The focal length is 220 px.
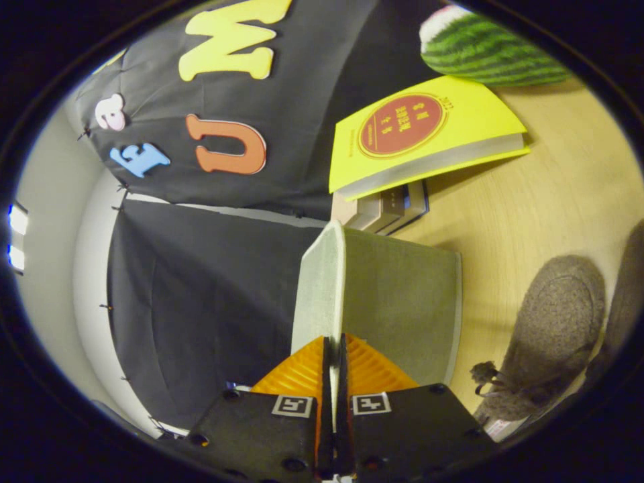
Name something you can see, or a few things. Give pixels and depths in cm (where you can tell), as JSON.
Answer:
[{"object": "green striped watermelon plush", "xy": [489, 50]}, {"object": "yellow book", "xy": [425, 135], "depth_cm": 20.7}, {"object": "wooden table", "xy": [539, 201]}, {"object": "grey-green storage box lid", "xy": [395, 305], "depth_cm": 18.8}]

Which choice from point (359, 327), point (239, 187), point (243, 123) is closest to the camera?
point (359, 327)

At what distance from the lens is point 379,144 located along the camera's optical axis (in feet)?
0.850

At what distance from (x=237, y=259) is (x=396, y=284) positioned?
37.31 inches

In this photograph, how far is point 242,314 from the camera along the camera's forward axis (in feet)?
3.166

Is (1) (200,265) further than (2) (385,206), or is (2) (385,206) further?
(1) (200,265)

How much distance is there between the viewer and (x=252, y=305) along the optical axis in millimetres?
983

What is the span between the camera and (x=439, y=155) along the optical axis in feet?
0.639

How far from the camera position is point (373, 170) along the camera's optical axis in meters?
0.253

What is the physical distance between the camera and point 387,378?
7.8 centimetres

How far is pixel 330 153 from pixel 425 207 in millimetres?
442

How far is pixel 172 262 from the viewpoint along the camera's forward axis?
0.968 meters

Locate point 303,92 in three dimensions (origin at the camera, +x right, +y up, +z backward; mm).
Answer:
(-52, 433, -431)

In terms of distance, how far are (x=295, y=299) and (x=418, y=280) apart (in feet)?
2.900

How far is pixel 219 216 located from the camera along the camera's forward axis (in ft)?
3.406

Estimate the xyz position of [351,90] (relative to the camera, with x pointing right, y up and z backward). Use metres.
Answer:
(0.063, 0.419, -0.405)

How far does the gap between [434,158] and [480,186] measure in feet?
0.267

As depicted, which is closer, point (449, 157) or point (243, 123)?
point (449, 157)
